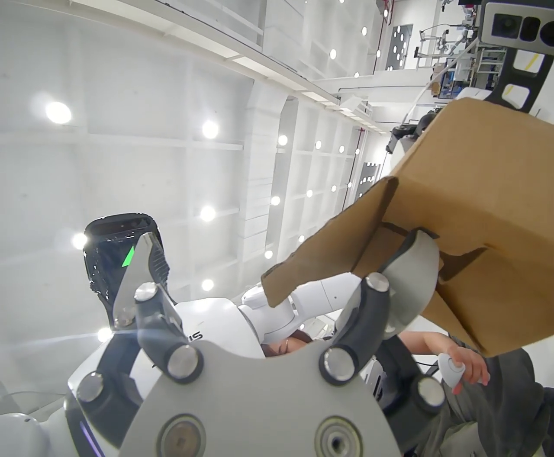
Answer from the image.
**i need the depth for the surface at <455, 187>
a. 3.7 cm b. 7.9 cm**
b. 7.9 cm

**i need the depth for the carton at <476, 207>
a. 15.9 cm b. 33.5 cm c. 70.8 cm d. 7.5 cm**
d. 7.5 cm

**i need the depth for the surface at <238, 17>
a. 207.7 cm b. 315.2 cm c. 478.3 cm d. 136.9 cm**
b. 315.2 cm

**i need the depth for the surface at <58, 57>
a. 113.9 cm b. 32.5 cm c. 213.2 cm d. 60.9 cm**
c. 213.2 cm

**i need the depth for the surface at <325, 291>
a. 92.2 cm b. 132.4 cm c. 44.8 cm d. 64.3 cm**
c. 44.8 cm

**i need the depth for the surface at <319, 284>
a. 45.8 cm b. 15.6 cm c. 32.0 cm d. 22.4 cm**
a. 45.8 cm

